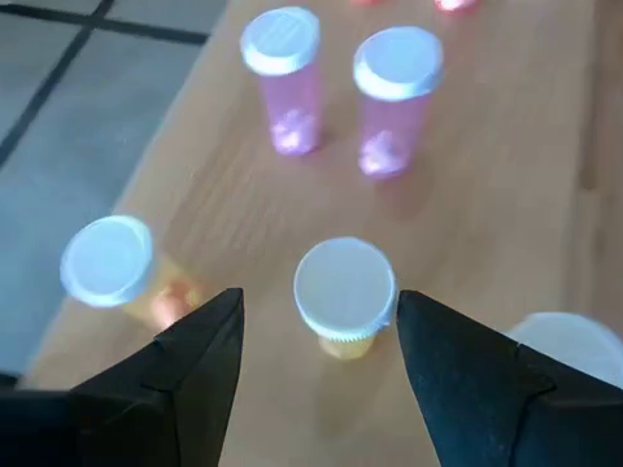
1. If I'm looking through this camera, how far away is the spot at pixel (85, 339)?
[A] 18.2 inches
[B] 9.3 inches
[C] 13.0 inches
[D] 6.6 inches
D
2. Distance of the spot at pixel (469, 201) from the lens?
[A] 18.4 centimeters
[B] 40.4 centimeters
A
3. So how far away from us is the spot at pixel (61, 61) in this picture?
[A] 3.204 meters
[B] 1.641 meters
B
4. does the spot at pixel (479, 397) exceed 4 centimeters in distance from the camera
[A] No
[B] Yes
B
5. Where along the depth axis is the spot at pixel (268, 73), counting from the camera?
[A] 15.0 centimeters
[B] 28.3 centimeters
A
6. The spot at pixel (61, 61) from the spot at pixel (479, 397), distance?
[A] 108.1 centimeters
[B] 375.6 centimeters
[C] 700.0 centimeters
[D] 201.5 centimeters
D
